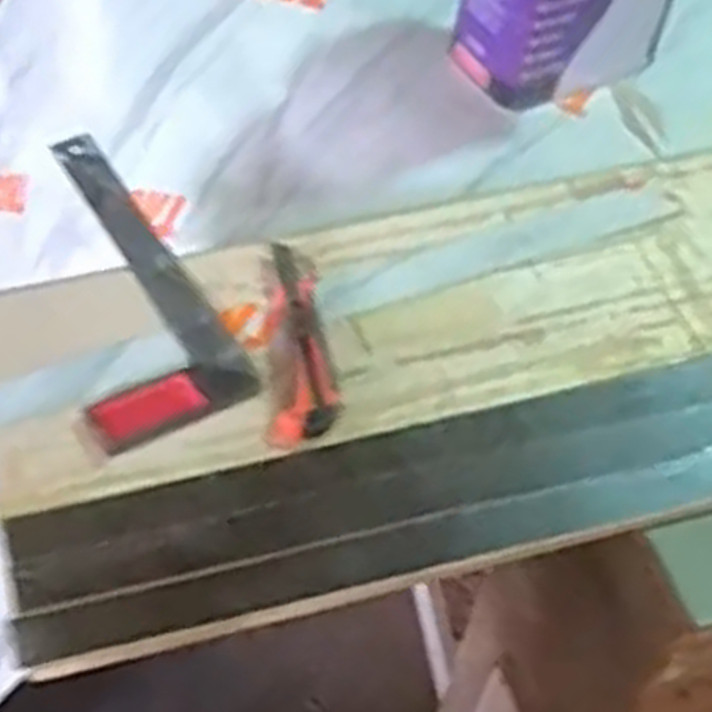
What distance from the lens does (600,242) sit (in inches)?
39.55

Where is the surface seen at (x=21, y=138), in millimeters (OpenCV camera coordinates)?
(-424, -275, 1546)

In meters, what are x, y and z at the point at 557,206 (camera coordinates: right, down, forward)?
(0.163, -0.120, 1.033)

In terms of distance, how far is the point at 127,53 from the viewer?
1.487 m

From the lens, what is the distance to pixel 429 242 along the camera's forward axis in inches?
38.60

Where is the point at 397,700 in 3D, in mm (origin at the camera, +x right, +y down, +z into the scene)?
(56, 450, 1573)

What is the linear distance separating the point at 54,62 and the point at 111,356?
762 millimetres

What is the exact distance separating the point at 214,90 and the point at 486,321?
0.438 m

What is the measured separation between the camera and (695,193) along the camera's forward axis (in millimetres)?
1050

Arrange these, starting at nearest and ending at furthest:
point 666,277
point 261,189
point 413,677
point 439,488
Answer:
point 439,488
point 666,277
point 261,189
point 413,677

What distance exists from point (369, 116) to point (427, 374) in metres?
0.329

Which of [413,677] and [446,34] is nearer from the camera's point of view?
[446,34]

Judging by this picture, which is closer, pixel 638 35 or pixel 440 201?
pixel 440 201

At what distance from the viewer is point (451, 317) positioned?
934 millimetres

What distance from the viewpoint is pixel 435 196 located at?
102.3cm

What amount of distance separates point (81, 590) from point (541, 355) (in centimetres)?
37.9

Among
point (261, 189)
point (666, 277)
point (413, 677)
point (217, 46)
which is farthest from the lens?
point (413, 677)

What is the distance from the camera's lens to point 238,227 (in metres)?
1.079

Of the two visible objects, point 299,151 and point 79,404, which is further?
point 299,151

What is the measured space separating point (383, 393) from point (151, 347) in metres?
0.171

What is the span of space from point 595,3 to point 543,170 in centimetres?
14.5

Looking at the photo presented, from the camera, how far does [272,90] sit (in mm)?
1218

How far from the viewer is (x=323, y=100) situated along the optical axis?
1.156 meters
